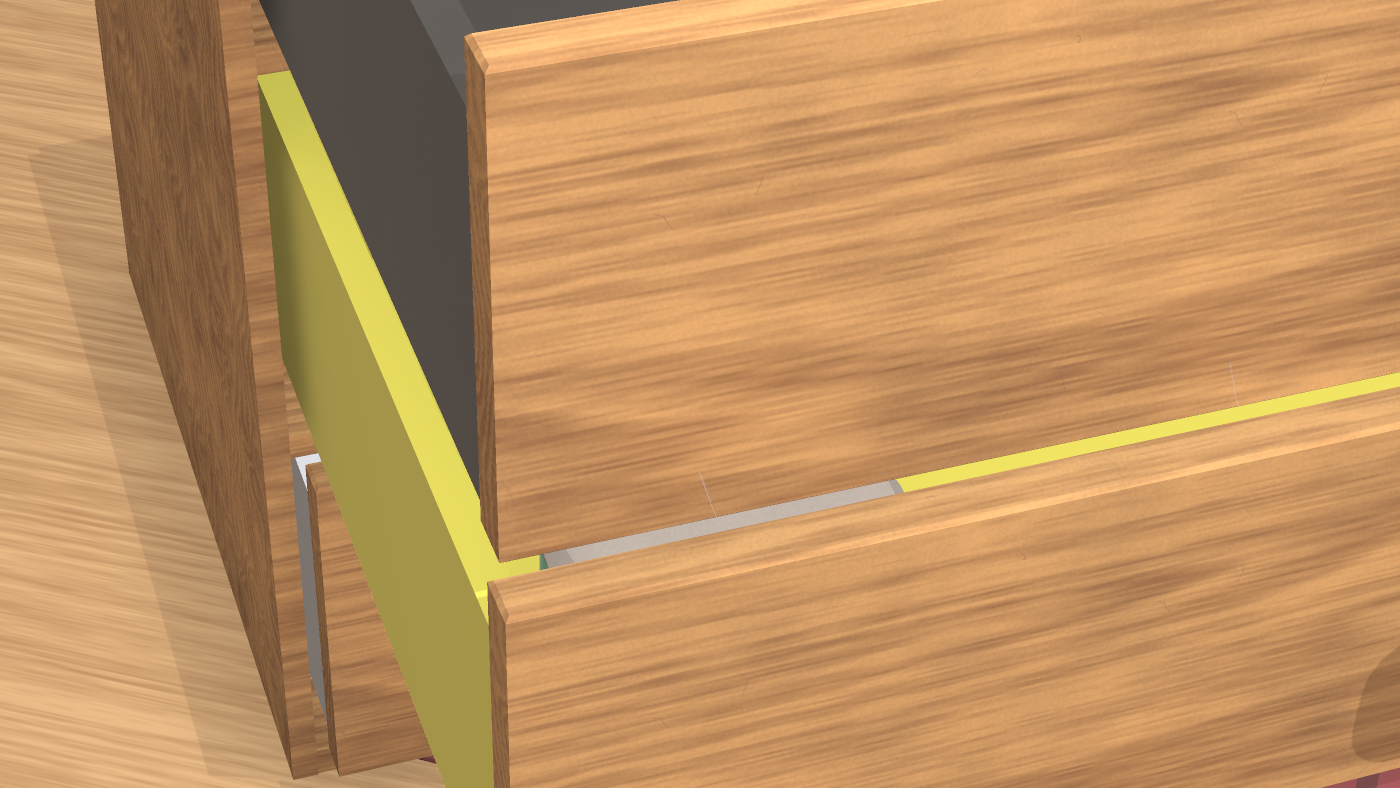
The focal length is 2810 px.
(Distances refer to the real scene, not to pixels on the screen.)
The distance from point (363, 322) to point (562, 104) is 17 centimeters.
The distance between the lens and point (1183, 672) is 58 centimeters.
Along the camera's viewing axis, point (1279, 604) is 58 centimeters out.
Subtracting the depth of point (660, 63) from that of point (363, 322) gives 16 centimeters.
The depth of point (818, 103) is 46 centimeters.
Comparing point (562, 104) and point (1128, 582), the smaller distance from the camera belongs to point (562, 104).
